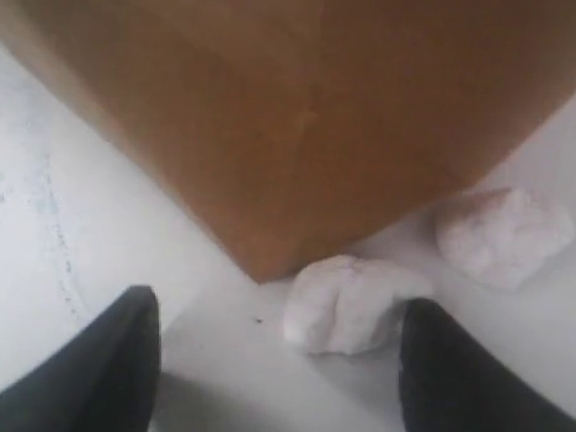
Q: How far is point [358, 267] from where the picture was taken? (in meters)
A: 0.128 m
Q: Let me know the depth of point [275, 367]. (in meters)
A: 0.123 m
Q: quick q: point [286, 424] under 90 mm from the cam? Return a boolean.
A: false
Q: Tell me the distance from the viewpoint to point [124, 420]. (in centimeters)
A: 9.9 cm
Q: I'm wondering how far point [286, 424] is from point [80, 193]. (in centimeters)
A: 6.7 cm
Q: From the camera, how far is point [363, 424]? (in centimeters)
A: 11.9 cm
